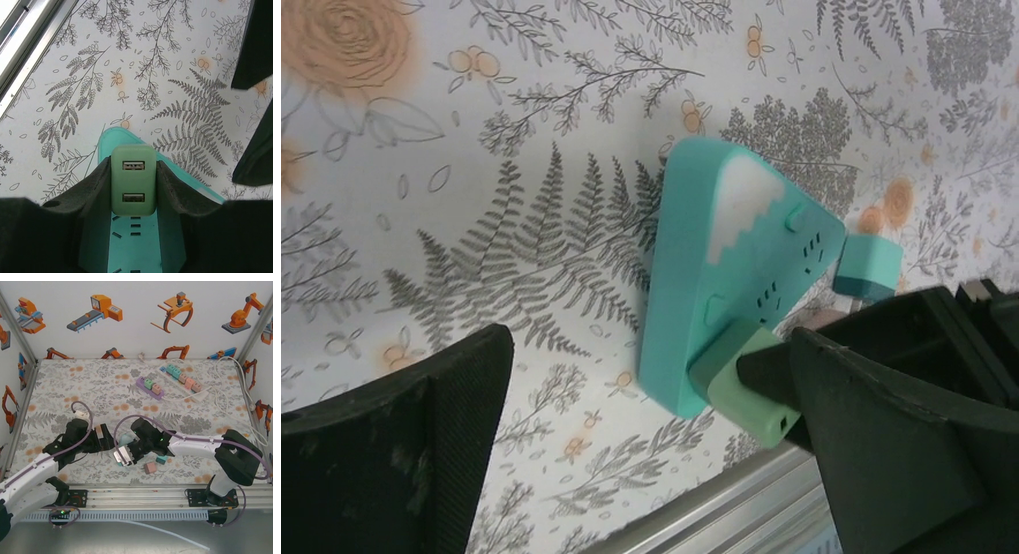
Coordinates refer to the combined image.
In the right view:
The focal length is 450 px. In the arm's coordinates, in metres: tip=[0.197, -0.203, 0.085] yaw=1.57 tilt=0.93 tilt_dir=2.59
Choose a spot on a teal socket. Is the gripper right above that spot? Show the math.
Teal socket: at (713, 277)
Going straight down, the gripper lands at: (558, 302)
Gap right in the image ≈ 0.053 m
Gap up in the image ≈ 0.013 m
Image right, in the arm's axes = (cos(yaw), sin(yaw)) = (cos(1.57), sin(1.57)) = (0.001, 1.000)
Image up, in the arm's axes = (-sin(yaw), cos(yaw)) = (-1.000, 0.001)
Move = gap right · image right + gap up · image up = 0.053 · (0.001, 1.000) + 0.013 · (-1.000, 0.001) = (-0.013, 0.053) m
New position = tip + move = (0.197, -0.203) + (-0.013, 0.053) = (0.184, -0.150) m
Distance to move = √((-0.013)² + 0.053²) = 0.055 m
Lined up (within 0.02 m)? 0.055 ≥ 0.02, so no
